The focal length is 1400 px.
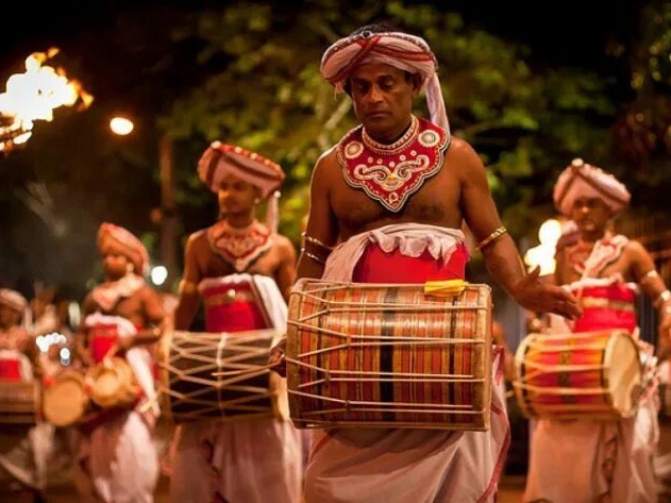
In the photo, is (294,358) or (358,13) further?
(358,13)

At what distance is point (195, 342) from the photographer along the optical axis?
25.6ft

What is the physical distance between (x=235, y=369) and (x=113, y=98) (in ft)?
36.7

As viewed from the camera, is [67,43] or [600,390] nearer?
[600,390]

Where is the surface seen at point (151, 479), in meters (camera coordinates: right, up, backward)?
(-1.28, -1.58, -9.78)

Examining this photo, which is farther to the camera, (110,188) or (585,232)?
(110,188)

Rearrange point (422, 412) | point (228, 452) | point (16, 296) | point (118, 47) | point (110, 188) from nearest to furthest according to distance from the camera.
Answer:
point (422, 412) → point (228, 452) → point (16, 296) → point (118, 47) → point (110, 188)

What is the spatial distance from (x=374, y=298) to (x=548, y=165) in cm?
1243

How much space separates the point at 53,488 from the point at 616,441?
862 centimetres

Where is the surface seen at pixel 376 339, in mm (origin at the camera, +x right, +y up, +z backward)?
(148, -315, -5010)

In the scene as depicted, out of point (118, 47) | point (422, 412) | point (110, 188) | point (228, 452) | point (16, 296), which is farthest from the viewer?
point (110, 188)

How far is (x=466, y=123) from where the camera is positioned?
17.7 m

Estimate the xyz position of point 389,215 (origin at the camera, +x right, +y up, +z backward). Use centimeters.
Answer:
(22, 14, -556)

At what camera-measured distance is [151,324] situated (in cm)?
1027

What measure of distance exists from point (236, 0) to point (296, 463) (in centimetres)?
980

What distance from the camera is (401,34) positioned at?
553cm

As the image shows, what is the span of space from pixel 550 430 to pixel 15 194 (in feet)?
71.2

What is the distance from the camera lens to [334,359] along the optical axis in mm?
5048

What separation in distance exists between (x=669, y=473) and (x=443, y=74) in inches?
201

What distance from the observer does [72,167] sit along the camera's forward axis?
65.2ft

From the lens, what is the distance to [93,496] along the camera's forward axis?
9824 millimetres

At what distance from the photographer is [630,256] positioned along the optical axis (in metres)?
9.04

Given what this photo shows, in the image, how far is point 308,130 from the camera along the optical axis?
52.7 ft
